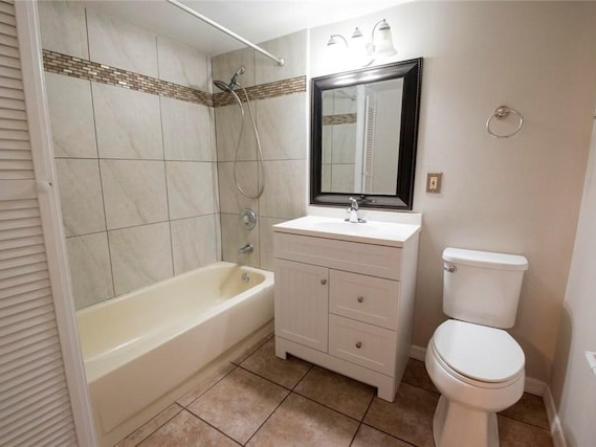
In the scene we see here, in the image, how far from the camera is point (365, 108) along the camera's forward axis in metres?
1.82

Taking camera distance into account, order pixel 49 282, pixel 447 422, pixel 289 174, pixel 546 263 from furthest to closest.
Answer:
1. pixel 289 174
2. pixel 546 263
3. pixel 447 422
4. pixel 49 282

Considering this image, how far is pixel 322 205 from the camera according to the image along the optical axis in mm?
2058

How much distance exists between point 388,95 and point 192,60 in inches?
59.9

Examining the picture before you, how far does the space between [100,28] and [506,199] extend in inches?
98.0

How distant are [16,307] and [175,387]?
1.12m

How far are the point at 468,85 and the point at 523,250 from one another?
910 mm

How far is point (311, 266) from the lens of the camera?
163cm

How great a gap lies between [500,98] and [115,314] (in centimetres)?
256

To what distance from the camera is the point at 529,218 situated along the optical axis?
1496 mm

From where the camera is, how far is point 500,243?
5.15ft

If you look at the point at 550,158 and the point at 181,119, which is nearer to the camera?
the point at 550,158

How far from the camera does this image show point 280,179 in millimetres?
2199

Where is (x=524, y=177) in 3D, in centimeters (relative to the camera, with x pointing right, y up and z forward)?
(114, 23, 148)

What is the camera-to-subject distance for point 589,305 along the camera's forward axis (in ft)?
3.85

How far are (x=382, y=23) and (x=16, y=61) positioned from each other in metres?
1.60

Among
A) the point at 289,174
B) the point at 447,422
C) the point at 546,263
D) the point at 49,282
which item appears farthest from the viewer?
the point at 289,174

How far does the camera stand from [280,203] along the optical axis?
2.24 meters

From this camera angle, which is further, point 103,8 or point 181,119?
point 181,119

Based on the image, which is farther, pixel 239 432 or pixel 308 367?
pixel 308 367

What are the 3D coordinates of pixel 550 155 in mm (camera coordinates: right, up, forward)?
(1210, 328, 1421)

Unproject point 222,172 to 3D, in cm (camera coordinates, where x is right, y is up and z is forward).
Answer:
(-67, 45, 248)

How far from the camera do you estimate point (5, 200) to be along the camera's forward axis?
1.99 ft
